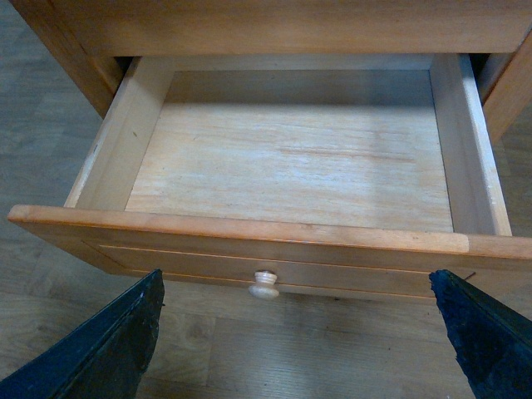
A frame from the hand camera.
Q1. What advance is still needed to bring the fingertips level with the drawer located at (249, 232) (cm)?
A1. 9.7 cm

Q2. Is the drawer located at (249, 232) left or right of the gripper, and by how much (cm)?
A2. 1.9 cm to the left

